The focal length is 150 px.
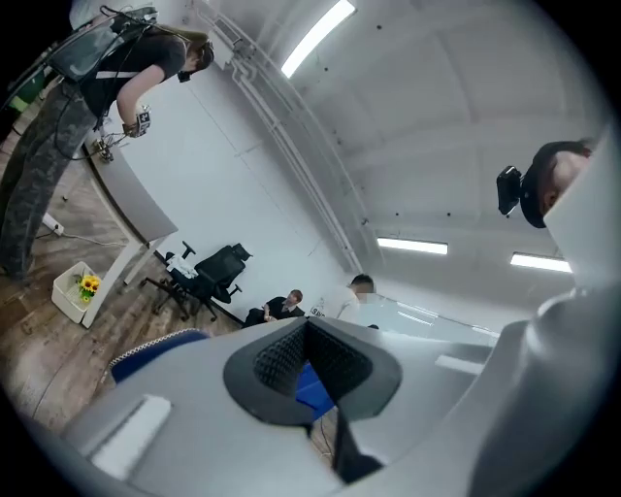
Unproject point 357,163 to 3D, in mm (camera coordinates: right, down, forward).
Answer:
(1097, -1749, 2824)

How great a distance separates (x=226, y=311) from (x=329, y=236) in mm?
2886

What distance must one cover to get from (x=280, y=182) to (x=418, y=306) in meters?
3.841

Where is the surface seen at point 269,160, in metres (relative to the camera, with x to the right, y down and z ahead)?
(-0.755, -1.692, 2.661)

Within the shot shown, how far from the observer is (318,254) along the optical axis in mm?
3586

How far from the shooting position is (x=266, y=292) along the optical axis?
2822 mm

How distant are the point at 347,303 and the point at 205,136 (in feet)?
10.816

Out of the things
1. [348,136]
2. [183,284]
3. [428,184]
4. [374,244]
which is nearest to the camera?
[183,284]

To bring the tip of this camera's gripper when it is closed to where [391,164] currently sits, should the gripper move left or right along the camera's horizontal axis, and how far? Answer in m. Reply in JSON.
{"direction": "right", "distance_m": 1.606}

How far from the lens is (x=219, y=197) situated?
87.59 inches

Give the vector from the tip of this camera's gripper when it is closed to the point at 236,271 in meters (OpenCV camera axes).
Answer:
(-0.923, 0.297, 1.662)

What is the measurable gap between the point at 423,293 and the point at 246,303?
3661 mm

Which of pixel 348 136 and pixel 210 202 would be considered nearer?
pixel 210 202

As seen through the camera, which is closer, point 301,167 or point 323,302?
point 323,302

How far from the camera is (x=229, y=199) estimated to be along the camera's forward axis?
7.627ft

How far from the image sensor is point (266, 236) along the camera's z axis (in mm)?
2774

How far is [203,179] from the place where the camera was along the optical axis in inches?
79.82

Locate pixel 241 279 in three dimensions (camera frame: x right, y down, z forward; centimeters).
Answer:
(-121.5, 64.4, 253.2)

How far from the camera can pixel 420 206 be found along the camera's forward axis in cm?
247.1

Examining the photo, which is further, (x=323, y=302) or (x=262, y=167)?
(x=262, y=167)

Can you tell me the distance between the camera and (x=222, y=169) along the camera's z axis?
2.185m

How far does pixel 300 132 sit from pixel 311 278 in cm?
335.6

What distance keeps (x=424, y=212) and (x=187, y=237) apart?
4412 mm

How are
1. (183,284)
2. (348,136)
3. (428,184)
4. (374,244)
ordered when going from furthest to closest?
(374,244) > (348,136) > (428,184) > (183,284)

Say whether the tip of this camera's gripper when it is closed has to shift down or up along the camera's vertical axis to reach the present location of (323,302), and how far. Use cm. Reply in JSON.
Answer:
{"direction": "down", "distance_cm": 49.4}

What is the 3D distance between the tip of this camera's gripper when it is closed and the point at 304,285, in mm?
3386

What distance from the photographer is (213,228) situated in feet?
7.291
